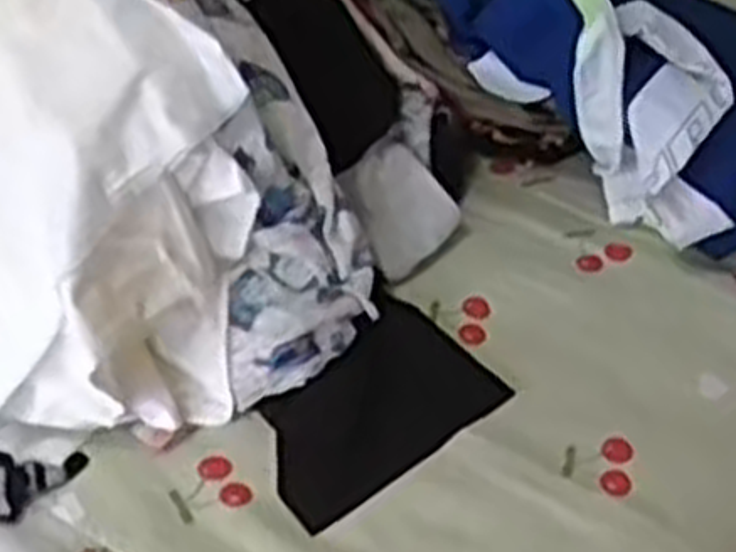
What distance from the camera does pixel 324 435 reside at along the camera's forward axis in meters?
0.81

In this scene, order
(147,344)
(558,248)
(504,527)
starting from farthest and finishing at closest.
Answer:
(558,248) > (147,344) > (504,527)

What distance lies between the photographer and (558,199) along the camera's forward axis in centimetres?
99.6

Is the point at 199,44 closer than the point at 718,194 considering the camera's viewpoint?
Yes

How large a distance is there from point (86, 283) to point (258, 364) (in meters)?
0.12

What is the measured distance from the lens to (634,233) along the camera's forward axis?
96.1cm

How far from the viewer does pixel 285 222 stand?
857mm

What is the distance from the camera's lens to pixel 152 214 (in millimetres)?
794

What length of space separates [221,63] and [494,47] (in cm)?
20.9

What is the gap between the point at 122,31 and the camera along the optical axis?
78.8 cm

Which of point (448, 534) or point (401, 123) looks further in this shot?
point (401, 123)

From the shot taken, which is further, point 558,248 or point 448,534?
point 558,248

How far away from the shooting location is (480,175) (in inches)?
40.29

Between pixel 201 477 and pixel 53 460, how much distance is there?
0.287ft

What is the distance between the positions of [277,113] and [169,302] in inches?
5.67

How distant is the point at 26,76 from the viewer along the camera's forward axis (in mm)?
785

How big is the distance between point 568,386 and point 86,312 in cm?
29.5

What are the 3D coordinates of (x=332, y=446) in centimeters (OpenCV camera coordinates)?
(-2.0, 10.3, 80.5)

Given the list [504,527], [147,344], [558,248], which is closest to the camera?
[504,527]

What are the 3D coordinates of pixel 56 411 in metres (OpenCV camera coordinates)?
(-0.180, 0.078, 0.800)

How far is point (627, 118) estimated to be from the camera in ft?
2.86

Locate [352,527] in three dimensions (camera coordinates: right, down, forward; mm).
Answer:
(-8, 144, 765)

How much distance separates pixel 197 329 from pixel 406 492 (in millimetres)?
165
